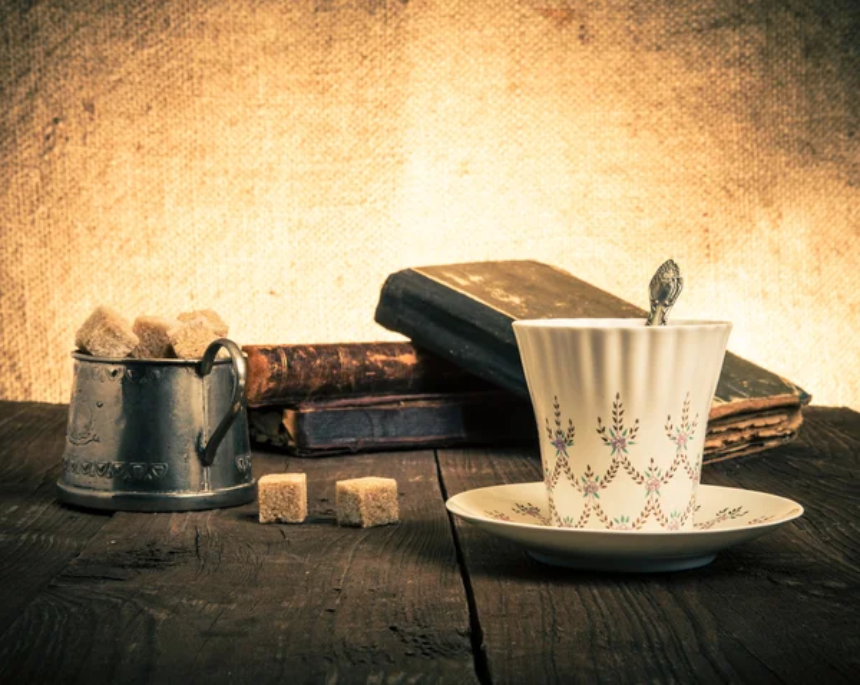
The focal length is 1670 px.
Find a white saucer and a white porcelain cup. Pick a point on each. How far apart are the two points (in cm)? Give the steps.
White saucer: at (624, 546), depth ≈ 57.6 cm
White porcelain cup: at (622, 416), depth ≈ 60.7 cm
Offset across the image ≈ 4.4 cm
Depth offset = 60.7 - 57.6 = 3.1 cm
Straight-line distance = √(offset across the image² + depth offset²) = √(4.4² + 3.1²) = 5.4 cm
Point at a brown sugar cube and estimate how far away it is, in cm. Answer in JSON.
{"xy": [366, 502], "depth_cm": 68.9}
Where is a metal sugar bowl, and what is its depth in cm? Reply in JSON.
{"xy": [158, 433], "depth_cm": 75.3}
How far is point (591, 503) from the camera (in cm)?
61.5
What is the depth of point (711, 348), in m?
0.60
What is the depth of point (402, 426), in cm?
95.0
